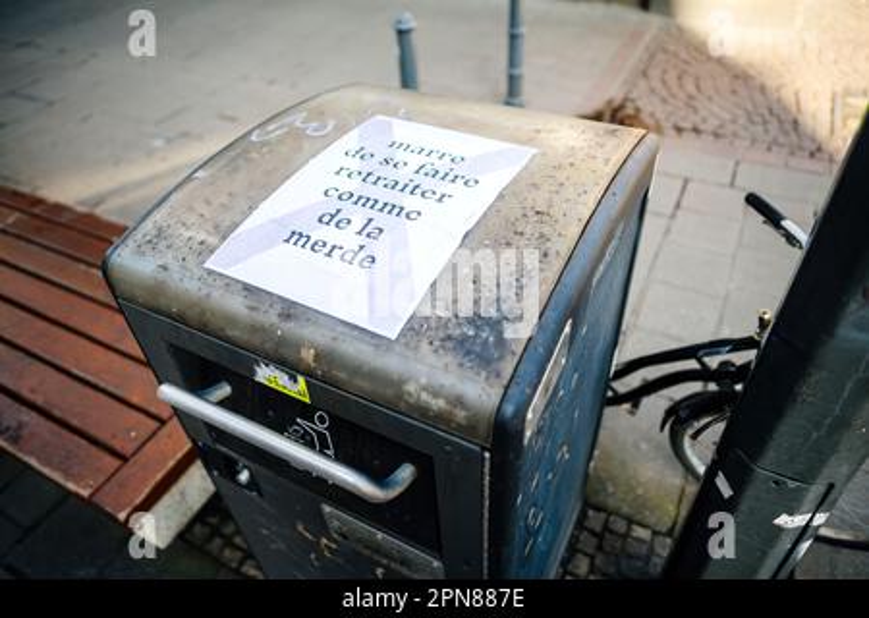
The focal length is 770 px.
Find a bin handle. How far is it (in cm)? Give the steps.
Position in the image: (284, 445)
Edge pixels: (157, 389), (400, 493)
Apparent span = √((400 − 157)² + (493 − 389)²) = 264 px
Real span ≈ 37.9 cm
Depth = focal length × real span ÷ apparent span = 770 × 37.9 ÷ 264 = 110.5 cm
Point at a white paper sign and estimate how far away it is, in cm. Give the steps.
Position in the image: (371, 221)
Edge pixels: (217, 271), (526, 147)
Apparent span = √((526 − 217)² + (271 − 147)²) = 333 px
Real span ≈ 50.2 cm
Depth = focal length × real span ÷ apparent span = 770 × 50.2 ÷ 333 = 116.1 cm
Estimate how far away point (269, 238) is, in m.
1.16
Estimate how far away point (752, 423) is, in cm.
113.3
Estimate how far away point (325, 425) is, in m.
1.16
